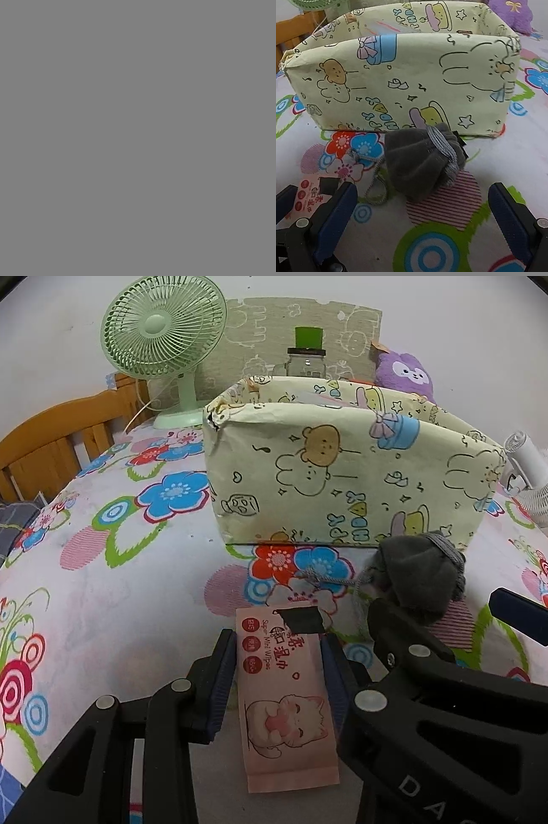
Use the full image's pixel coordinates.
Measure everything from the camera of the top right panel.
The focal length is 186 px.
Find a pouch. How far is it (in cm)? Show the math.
Location: (421, 160)
Edges: (386, 170), (465, 154)
Size in pixels = √((465 - 386)² + (170 - 154)²) = 81 px
Real size ≈ 5.6 cm
Distance from the camera = focal length × real size / size in pixels = 186 × 5.6 / 81 = 12.9 cm
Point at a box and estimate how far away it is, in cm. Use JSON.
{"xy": [406, 79], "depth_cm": 12.6}
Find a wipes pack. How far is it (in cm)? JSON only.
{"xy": [306, 196], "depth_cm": 12.6}
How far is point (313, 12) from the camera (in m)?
0.46
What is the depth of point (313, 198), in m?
0.12
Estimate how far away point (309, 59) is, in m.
0.11
